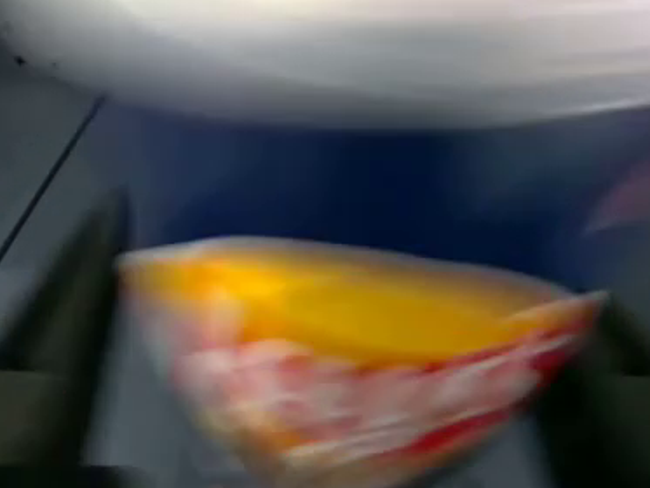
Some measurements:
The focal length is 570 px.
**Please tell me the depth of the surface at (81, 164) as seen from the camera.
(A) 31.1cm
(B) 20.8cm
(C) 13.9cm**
A

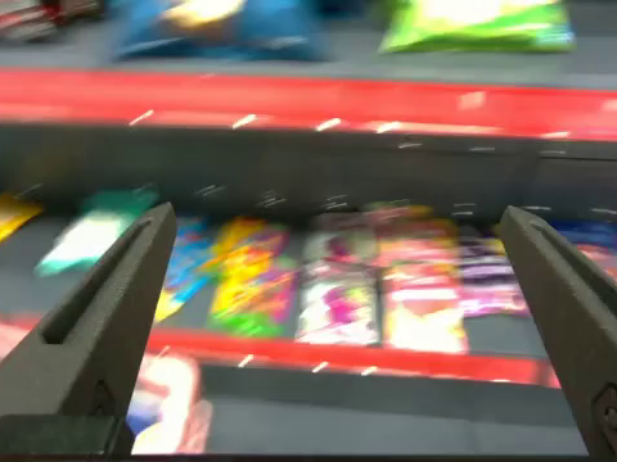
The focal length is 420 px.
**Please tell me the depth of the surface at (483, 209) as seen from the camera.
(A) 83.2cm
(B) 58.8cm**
A

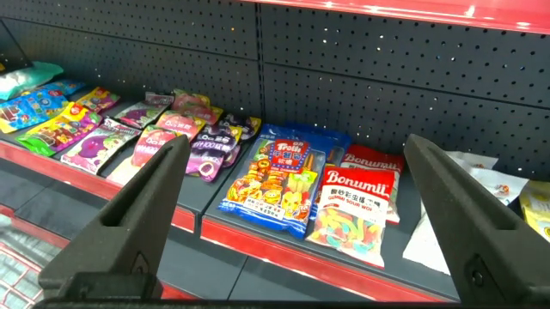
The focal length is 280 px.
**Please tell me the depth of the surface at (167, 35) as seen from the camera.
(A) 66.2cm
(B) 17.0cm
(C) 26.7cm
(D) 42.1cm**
A

